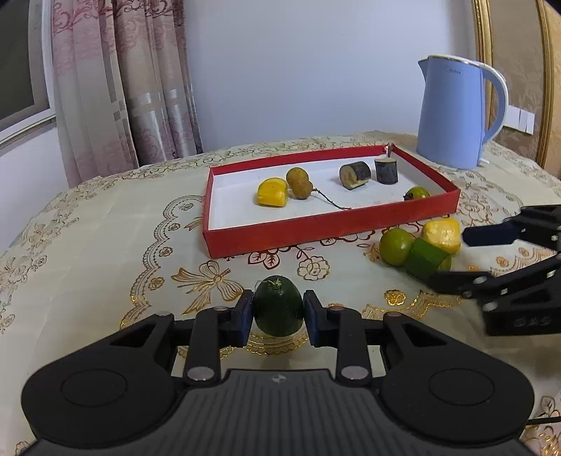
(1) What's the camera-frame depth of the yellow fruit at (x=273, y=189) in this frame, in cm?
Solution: 32.6 cm.
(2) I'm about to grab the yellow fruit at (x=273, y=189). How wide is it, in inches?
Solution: 1.5 in.
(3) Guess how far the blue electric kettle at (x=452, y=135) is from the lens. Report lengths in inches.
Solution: 16.1 in.
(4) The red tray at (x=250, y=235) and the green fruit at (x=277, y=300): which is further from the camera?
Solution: The red tray.
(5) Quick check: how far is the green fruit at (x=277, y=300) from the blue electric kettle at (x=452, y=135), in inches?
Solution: 19.7 in.
